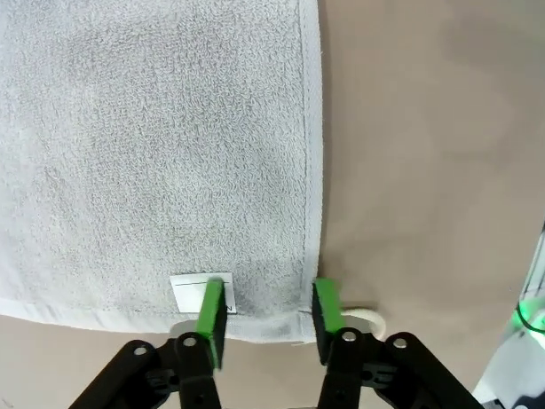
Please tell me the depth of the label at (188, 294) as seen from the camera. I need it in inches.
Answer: 6.2 in
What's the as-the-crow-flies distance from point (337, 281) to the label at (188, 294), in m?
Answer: 0.076 m
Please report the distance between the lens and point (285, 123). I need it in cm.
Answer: 12.8 cm
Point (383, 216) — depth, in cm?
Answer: 14.1 cm
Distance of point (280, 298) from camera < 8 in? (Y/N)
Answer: Y
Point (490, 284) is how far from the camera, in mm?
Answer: 155 mm
